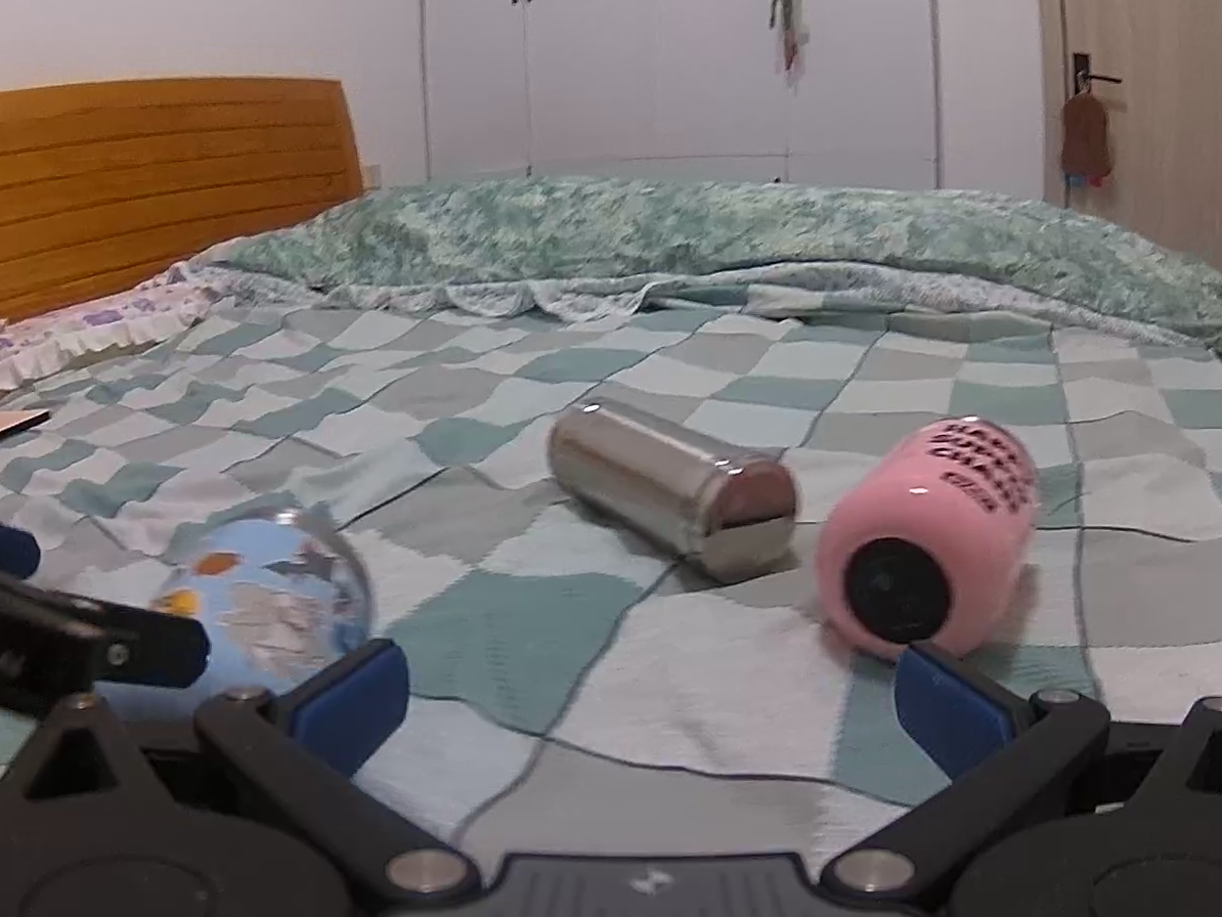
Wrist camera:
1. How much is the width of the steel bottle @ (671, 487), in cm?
about 6.0 cm
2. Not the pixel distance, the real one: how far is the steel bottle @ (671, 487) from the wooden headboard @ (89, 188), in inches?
about 65.5 in
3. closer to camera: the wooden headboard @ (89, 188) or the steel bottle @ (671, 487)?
the steel bottle
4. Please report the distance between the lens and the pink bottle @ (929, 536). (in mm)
about 267 mm
